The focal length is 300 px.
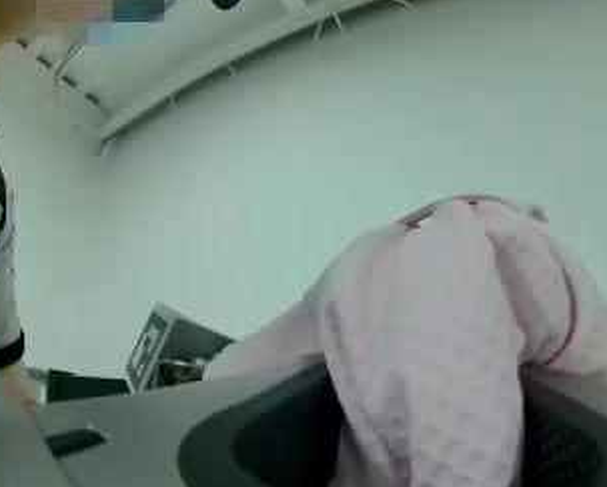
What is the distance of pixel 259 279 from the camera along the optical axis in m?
1.241

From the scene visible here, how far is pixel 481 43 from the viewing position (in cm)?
97.7

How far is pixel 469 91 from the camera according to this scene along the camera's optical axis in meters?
0.958

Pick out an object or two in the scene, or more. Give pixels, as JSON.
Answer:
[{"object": "pink cloth", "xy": [431, 463]}]

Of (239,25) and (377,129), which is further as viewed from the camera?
(239,25)

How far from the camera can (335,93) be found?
51.75 inches

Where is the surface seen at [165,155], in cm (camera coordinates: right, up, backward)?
(-87.6, 51.1, -190.7)

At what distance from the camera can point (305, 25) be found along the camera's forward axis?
145.6 centimetres

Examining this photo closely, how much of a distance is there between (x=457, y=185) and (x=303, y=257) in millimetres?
613

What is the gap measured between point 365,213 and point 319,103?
24.79 inches

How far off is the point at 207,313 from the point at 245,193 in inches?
20.97

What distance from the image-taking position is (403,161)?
1.036 meters

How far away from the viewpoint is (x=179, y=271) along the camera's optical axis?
1.503m

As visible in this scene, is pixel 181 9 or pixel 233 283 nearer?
pixel 233 283

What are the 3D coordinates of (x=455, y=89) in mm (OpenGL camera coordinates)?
(566, 615, -992)

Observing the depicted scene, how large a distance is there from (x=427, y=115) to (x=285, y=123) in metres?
0.685

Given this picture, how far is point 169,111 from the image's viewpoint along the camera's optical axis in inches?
82.48

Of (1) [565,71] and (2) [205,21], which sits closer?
(1) [565,71]
